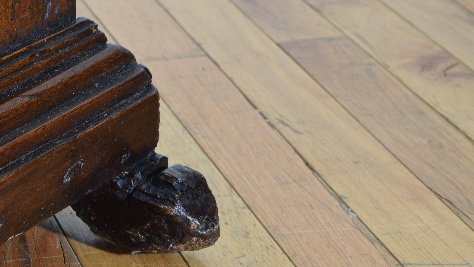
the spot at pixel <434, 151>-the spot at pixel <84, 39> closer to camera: The spot at pixel <84, 39>.
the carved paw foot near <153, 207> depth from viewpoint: 86 centimeters.
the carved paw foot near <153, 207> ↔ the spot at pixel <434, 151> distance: 32 centimeters.
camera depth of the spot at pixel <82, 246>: 90 centimeters.
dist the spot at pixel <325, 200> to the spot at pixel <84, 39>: 27 centimeters.
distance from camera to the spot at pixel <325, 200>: 97 centimeters.
